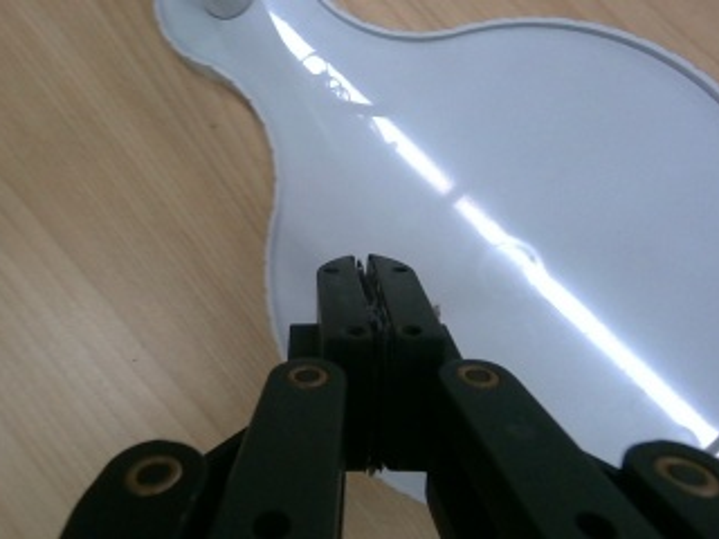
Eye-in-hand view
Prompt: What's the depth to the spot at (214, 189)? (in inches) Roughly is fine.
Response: 8 inches

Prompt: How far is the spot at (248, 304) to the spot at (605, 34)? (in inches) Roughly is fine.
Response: 6 inches

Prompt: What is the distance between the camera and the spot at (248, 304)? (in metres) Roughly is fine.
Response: 0.19 metres

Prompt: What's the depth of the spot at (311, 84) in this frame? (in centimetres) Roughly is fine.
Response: 18 centimetres

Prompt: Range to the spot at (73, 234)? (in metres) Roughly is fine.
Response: 0.20 metres

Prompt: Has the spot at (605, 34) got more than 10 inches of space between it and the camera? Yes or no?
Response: no

